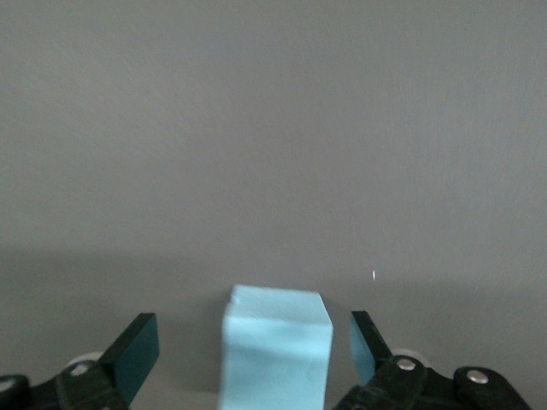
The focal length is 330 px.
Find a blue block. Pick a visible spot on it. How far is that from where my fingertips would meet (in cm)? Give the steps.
Where the fingertips would meet: at (255, 333), depth ≈ 16.4 cm
Blue block: at (275, 345), depth ≈ 16.4 cm
Ahead = object depth - fingertip depth = 16.4 - 16.4 = 0.0 cm
Right of the fingertips ≈ 1.0 cm
Down from the fingertips ≈ 0.6 cm
Straight-line distance = sqrt(ahead^2 + right^2 + down^2) = sqrt(0.0^2 + 1.0^2 + 0.6^2) = 1.2 cm
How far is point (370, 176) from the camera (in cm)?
21.0
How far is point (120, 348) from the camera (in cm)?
11.9
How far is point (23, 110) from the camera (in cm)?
21.5
